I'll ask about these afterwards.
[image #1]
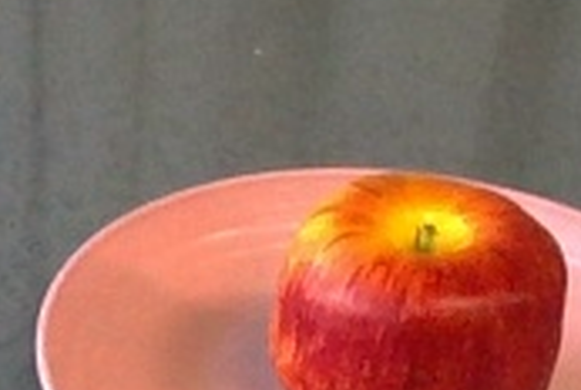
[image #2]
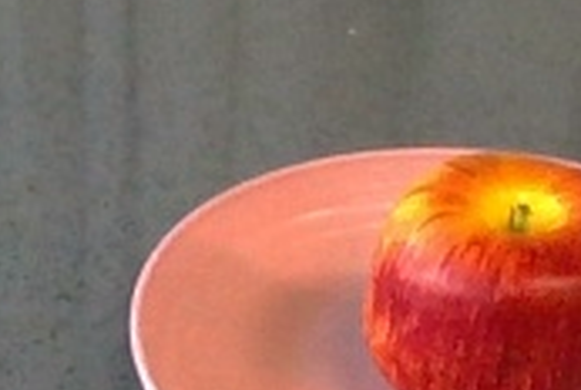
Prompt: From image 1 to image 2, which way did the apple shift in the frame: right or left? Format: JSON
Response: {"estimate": "right"}

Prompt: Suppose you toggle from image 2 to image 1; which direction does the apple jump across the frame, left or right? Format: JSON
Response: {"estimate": "left"}

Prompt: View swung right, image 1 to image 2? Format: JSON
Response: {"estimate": "no"}

